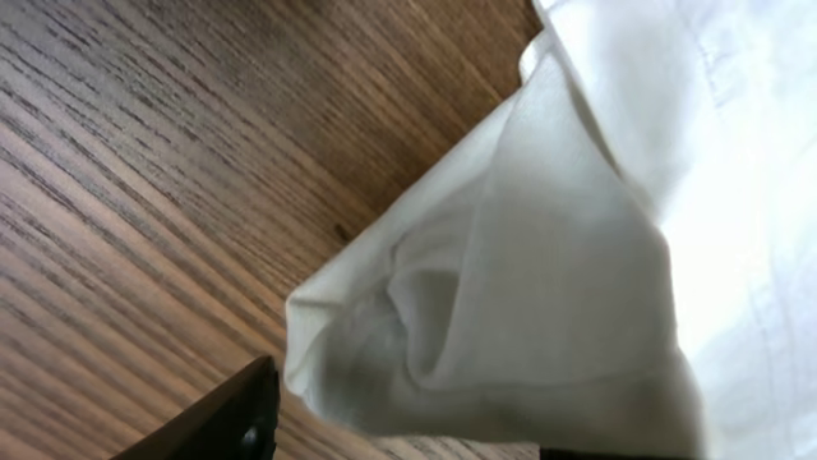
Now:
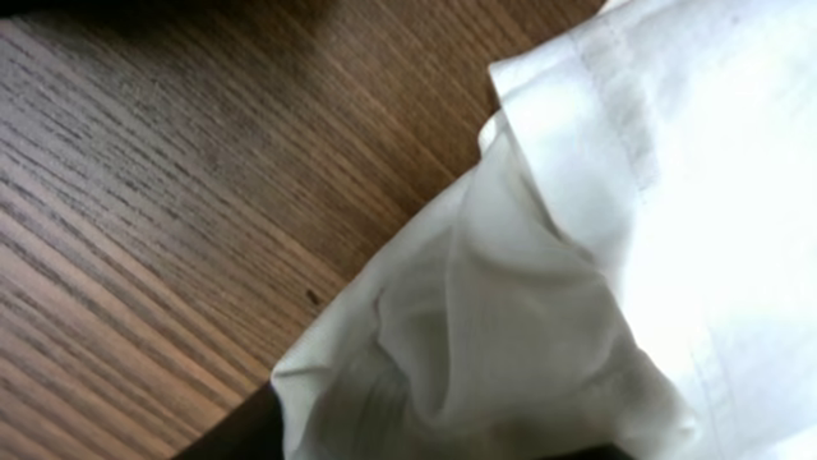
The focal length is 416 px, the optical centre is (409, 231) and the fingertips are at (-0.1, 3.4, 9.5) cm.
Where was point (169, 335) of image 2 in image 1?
[189, 270]
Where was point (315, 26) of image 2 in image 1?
out of view
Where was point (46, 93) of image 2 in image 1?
out of view
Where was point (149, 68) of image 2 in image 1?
out of view
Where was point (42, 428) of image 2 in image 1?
[62, 364]
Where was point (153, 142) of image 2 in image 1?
[169, 51]
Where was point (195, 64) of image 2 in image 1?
out of view
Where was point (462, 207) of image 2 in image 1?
[503, 136]
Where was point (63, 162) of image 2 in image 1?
[70, 73]
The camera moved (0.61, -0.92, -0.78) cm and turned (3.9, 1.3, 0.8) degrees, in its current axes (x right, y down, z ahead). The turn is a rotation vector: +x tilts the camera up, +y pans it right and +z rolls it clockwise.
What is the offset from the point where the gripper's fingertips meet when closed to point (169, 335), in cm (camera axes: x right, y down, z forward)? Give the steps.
Match in image 1: (189, 270)
Lens distortion: small
Without the rotation = (189, 270) rotated by (-3.9, -1.3, -0.8) degrees = (175, 303)
Disparity in y = 303 - 335 = -32 px
Pixels from centre = 303 - 231 = 72 px
Depth = (focal length · move down - pixels from centre · move ahead) / disparity = (416 · (-0.92) - 72 · (-0.78)) / (-32) = (-382.72 - (-56.16)) / (-32) = -326.56 / (-32) = 10.2 cm
Right of the camera = (x - centre x) · depth / focal length = (169 - 409) · 10.2 / 416 = -5.9 cm
Down from the camera = (y - centre y) · depth / focal length = (335 - 231) · 10.2 / 416 = 2.5 cm
From the fingertips = (right, down, depth) - fingertips = (-5.9, 2.5, 10.2) - (-0.1, 3.4, 9.5) = (-5.8, -0.9, 0.7) cm
Between the fingers? no
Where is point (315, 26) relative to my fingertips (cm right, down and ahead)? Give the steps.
Match in image 1: out of view, so can't triangulate
Depth by eye ≈ 8.2 cm
Right of the camera = (x - centre x) · depth / focal length = (315 - 409) · 8.2 / 416 = -1.9 cm
Down from the camera = (y - centre y) · depth / focal length = (26 - 231) · 8.2 / 416 = -4.0 cm
From the fingertips = (right, down, depth) - fingertips = (-1.9, -4.0, 8.2) - (-0.1, 3.4, 9.5) = (-1.8, -7.4, -1.3) cm
Between the fingers? no
